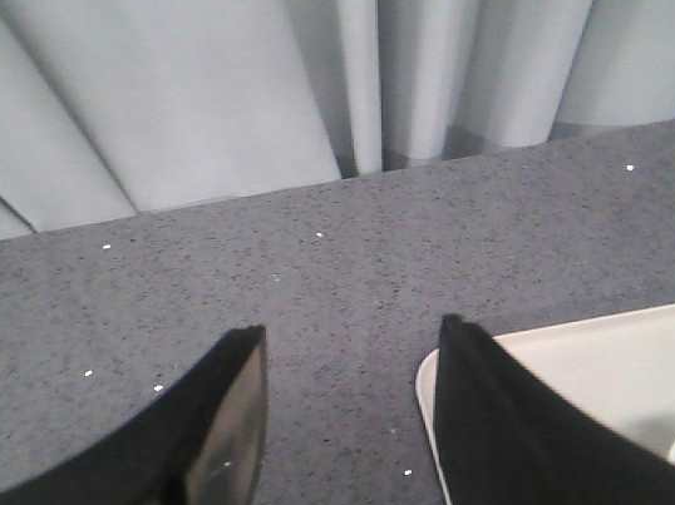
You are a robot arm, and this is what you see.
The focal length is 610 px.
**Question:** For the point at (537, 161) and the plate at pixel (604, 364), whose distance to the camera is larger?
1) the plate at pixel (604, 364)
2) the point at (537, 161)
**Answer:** 2

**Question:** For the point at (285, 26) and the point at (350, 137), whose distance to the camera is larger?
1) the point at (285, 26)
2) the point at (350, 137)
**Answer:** 2

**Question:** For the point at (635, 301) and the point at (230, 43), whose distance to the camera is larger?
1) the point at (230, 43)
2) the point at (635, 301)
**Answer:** 2

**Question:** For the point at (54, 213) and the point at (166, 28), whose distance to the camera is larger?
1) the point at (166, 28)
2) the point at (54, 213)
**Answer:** 2

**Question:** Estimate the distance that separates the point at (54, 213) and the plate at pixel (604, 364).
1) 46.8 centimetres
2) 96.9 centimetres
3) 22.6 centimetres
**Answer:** 1

